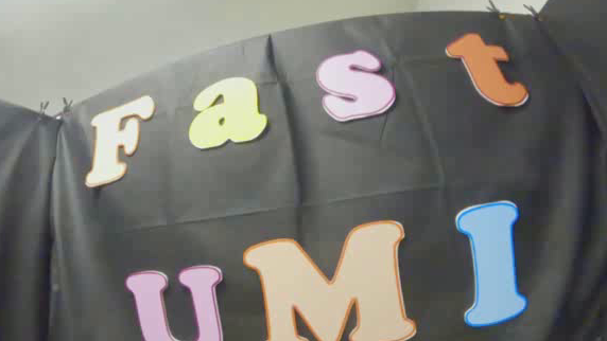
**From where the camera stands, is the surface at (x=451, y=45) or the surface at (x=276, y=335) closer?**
the surface at (x=276, y=335)

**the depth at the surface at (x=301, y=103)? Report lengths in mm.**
890 millimeters

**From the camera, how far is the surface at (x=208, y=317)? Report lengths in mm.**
716 millimeters

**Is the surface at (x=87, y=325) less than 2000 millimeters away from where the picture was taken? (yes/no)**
yes

